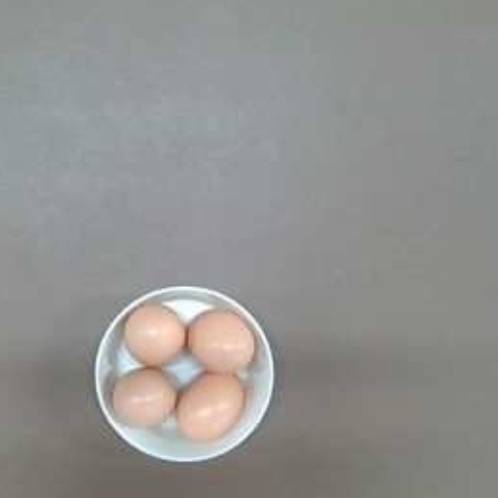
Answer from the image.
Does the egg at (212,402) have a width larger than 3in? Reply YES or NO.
NO.
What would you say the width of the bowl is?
About 4.8in.
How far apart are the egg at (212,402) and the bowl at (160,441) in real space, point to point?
About 1.8in.
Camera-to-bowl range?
About 20.2in.
